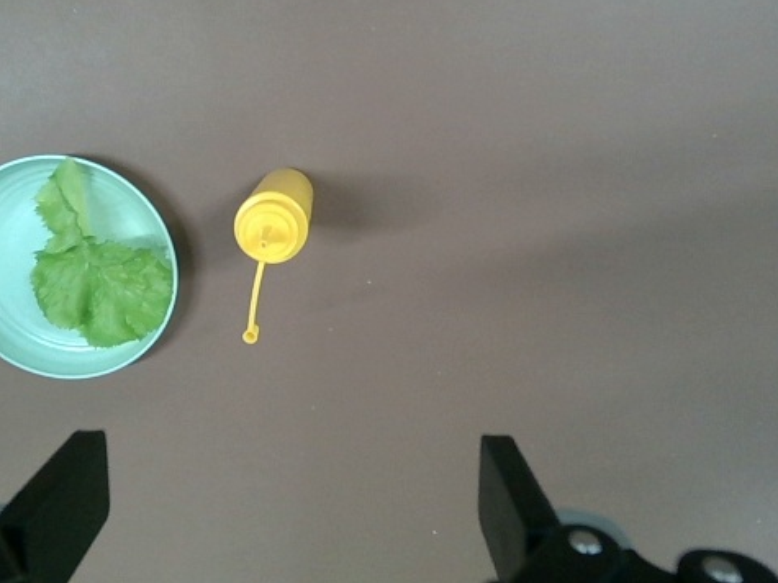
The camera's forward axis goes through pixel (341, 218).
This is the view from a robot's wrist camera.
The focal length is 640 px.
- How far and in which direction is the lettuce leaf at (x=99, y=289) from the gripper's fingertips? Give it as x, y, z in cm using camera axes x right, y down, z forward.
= (-20.0, 0.1, 38.6)
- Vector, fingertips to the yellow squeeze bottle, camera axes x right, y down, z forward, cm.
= (-3.2, -5.9, 24.0)
